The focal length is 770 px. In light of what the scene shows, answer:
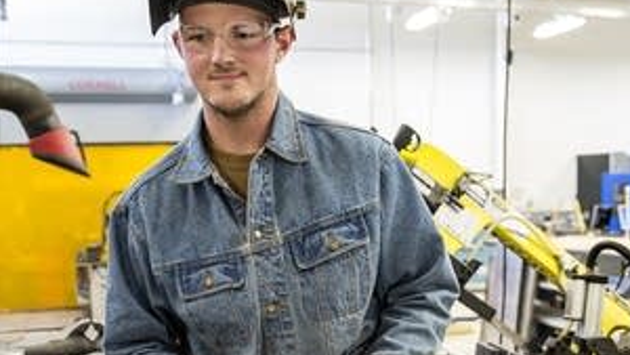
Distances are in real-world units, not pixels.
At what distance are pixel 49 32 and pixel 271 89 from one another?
24.5 ft

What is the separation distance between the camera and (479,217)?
2.02m

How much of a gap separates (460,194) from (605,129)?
8600mm

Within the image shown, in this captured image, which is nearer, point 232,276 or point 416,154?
point 232,276

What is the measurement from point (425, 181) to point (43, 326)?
6.38 ft

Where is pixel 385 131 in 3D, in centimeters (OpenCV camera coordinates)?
(84, -54, 910)

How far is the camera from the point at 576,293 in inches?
72.0

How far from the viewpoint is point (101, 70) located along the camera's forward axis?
7560mm

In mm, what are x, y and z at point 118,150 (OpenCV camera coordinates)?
(-1019, -138, 4092)

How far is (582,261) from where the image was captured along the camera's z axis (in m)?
2.15

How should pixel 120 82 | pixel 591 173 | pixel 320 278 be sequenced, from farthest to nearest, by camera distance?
pixel 591 173, pixel 120 82, pixel 320 278

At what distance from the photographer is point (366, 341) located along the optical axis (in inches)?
47.8

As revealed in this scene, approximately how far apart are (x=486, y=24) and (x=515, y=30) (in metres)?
0.39

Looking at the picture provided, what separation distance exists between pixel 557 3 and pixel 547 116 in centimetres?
142

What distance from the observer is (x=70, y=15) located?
8.16 m

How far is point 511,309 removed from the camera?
208 cm

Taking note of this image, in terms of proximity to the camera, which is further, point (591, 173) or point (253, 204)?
point (591, 173)

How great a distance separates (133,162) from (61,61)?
442 cm

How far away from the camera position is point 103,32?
8.23m

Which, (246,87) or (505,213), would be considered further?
(505,213)

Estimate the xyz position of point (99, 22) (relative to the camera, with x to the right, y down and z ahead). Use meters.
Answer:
(-2.22, -1.60, 8.22)

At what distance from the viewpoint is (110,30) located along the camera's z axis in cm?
824

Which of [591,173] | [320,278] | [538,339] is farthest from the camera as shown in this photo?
[591,173]
